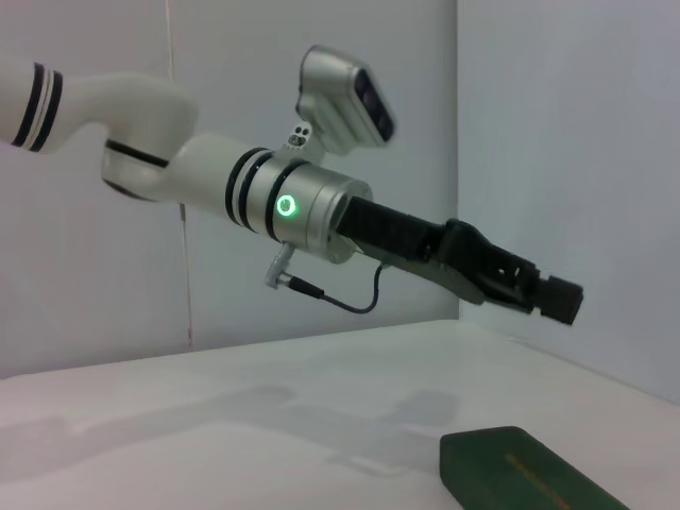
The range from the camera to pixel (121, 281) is 72.4 cm.
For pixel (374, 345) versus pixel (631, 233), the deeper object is pixel (374, 345).
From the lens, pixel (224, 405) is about 60.3 cm away.
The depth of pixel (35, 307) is 69.0 cm.
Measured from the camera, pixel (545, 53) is 72.1 cm away.
